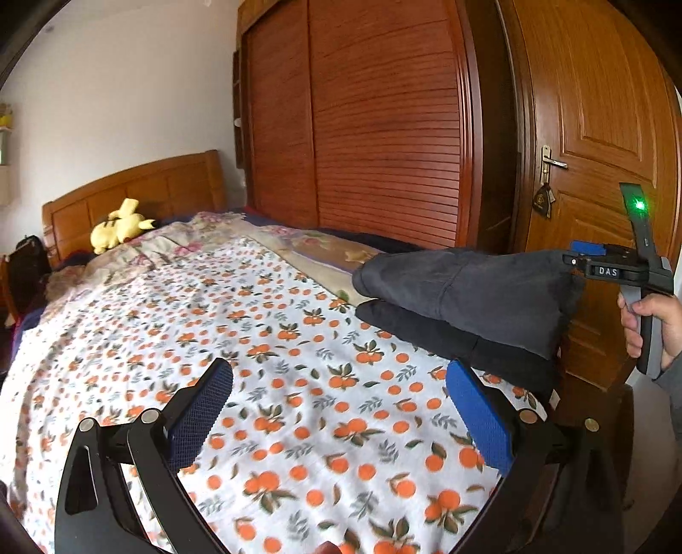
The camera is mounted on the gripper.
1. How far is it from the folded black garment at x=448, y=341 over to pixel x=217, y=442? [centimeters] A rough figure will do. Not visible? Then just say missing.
36
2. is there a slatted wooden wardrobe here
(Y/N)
Y
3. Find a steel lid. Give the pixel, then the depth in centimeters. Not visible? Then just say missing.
missing
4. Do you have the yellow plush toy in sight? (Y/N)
Y
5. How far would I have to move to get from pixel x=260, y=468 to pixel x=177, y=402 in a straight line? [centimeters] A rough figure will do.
25
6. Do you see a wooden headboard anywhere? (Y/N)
Y
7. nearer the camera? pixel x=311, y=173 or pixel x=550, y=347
pixel x=550, y=347
